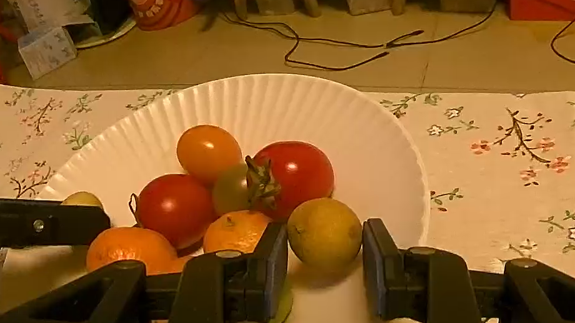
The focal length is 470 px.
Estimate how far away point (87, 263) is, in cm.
18.2
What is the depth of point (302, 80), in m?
0.261
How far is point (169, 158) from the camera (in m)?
0.264
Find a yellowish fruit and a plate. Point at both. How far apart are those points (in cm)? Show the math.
Yellowish fruit: at (324, 234), depth ~ 14.2 cm
Plate: at (378, 151), depth ~ 21.1 cm
Difference across the image ~ 3.3 cm
Depth difference = 21.1 - 14.2 = 6.9 cm
Total distance = sqrt(difference across the image**2 + depth difference**2) = sqrt(3.3**2 + 6.9**2) = 7.6 cm
